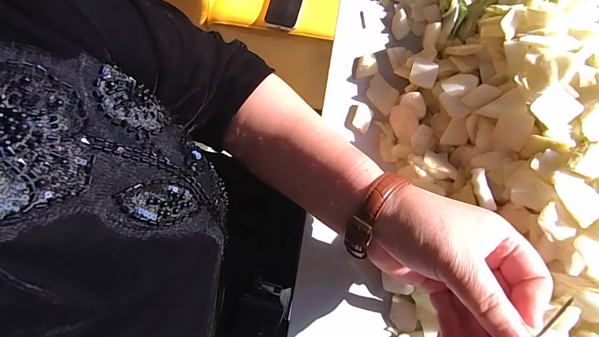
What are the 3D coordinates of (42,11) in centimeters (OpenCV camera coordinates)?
(-12.5, -7.7, 16.8)

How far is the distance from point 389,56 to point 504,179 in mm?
170

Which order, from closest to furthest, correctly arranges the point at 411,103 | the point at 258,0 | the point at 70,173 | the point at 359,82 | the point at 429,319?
the point at 70,173
the point at 429,319
the point at 411,103
the point at 359,82
the point at 258,0

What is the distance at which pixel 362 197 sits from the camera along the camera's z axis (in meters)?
0.226

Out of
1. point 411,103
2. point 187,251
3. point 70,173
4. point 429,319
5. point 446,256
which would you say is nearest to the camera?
point 70,173

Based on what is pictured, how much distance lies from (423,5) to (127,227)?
0.360 m

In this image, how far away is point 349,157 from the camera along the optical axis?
246 mm

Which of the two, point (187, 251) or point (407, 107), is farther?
point (407, 107)

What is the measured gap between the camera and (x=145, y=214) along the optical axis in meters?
0.192

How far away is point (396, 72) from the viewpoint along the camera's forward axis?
1.112 feet

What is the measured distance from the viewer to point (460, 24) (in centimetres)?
34.1

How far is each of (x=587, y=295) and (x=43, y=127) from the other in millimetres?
343

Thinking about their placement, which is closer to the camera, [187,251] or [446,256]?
[446,256]

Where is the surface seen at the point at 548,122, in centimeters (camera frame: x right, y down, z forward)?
(19.0, -3.5, 24.7)

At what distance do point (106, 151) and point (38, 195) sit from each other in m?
0.036

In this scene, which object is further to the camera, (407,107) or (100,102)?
(407,107)

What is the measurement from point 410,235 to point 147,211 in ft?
0.504

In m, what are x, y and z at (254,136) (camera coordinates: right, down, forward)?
(-0.038, -0.028, 0.291)

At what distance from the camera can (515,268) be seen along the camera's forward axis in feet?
0.664

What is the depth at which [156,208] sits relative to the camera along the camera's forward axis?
0.197 meters

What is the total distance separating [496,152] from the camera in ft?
0.879

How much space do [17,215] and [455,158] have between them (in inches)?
11.87

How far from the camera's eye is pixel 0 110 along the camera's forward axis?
14.9 centimetres
